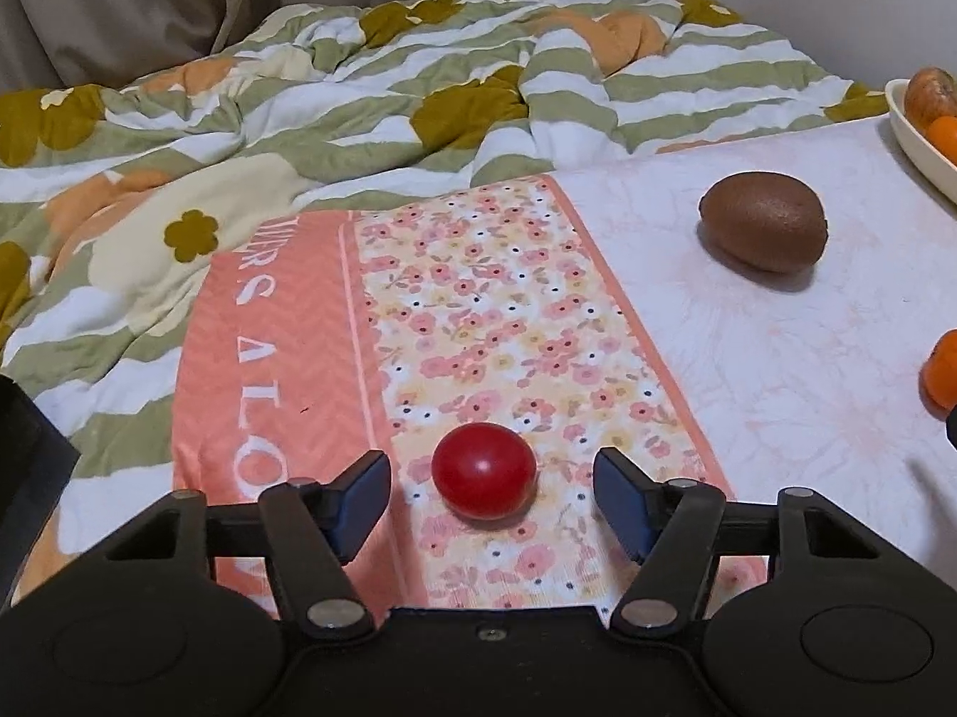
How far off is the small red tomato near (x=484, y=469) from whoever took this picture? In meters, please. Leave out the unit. 0.16
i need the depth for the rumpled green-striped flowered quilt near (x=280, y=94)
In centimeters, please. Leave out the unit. 69
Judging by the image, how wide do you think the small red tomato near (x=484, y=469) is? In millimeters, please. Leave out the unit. 34
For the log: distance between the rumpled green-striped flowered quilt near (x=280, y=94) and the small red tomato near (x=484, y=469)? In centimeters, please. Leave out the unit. 75
